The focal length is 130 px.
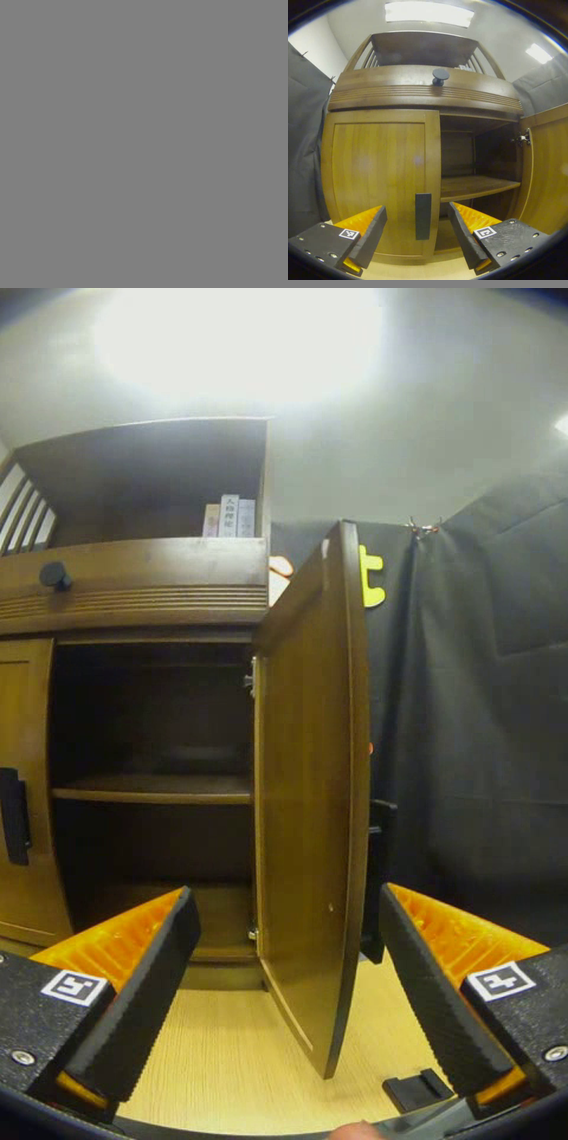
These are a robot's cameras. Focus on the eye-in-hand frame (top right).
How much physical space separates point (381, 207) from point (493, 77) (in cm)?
53.6

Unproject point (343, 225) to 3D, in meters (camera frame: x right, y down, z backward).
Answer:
(-0.074, 0.091, -0.067)

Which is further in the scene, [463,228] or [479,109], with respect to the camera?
[479,109]

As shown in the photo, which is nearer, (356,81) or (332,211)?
(332,211)

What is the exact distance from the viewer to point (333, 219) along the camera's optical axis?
0.640 feet

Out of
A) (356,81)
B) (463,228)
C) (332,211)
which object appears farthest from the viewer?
(356,81)

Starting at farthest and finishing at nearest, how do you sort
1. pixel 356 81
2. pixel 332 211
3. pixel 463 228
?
1. pixel 356 81
2. pixel 332 211
3. pixel 463 228

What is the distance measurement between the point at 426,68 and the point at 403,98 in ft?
0.495

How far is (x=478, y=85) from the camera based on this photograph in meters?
0.338

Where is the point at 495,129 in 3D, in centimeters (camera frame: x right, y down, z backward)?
(32.2, -5.8, -52.9)

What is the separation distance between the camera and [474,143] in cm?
71.1

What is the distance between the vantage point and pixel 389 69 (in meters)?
0.302

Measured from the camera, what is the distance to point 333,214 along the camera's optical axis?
0.653ft

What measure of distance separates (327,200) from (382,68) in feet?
1.501

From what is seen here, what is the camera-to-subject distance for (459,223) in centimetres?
9.1

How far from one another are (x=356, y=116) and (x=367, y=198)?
0.220m

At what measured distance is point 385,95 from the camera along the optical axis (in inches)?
10.97

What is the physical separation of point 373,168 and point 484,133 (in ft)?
1.895

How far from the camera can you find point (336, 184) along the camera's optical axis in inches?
8.65

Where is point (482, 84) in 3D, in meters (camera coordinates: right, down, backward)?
(0.183, -0.204, -0.345)

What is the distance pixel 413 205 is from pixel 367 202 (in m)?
0.107

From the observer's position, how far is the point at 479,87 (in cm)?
33.7
